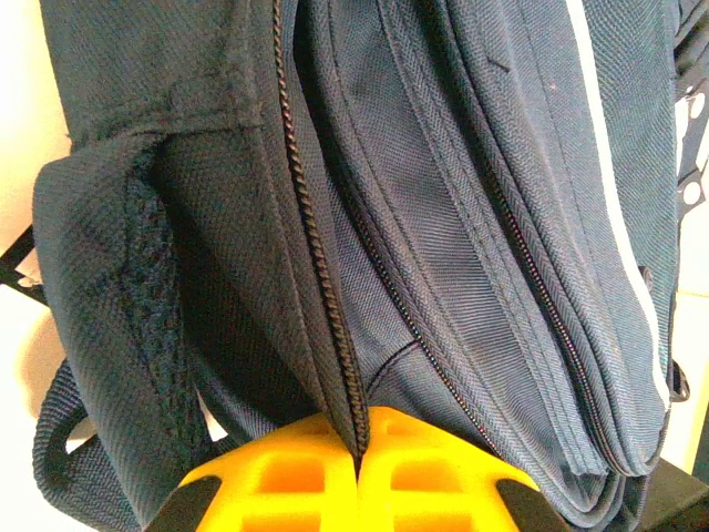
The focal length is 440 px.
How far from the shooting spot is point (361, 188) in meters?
0.085

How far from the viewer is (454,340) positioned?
0.312ft

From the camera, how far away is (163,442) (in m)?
0.076

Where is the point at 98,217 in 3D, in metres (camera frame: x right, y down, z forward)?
(-0.041, -0.008, 0.070)

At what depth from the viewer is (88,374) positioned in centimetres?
7.3

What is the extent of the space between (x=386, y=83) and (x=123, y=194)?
2.00 inches

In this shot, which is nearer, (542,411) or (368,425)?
(368,425)

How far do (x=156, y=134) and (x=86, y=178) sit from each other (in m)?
0.013

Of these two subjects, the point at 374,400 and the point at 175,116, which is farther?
the point at 374,400

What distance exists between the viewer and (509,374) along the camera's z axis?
4.09 inches

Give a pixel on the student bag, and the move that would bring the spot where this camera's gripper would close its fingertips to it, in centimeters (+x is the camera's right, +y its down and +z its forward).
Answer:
(464, 200), offset (2.2, -4.8, -0.4)

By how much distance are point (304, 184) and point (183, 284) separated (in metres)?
0.036

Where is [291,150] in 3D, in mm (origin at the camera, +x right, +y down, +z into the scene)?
(-10, -19, 70)

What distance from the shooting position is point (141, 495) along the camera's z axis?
7.7 centimetres

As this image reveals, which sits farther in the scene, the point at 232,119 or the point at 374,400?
the point at 374,400

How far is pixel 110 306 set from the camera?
0.072m

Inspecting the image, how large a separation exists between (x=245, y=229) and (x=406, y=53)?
4.5 cm

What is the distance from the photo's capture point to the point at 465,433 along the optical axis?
104 millimetres

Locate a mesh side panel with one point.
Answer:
(150, 320)
